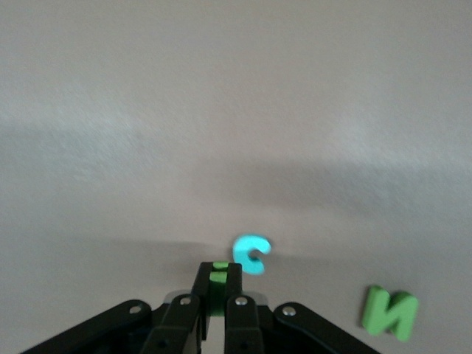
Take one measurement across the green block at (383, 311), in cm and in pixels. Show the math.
True size: about 3.3 cm
Opposite edges: (365, 307), (414, 319)
Size in pixels = sqrt((414 - 365)^2 + (319 - 307)^2) = 50 px
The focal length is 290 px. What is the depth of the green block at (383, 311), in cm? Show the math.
Distance from the camera = focal length * true size / size in pixels = 290 * 3.3 / 50 = 19.1 cm
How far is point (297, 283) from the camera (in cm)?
19.7
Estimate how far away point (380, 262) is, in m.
0.197
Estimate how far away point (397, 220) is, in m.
0.195
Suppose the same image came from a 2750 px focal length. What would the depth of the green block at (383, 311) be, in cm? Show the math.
Distance from the camera = focal length * true size / size in pixels = 2750 * 3.3 / 50 = 181.5 cm
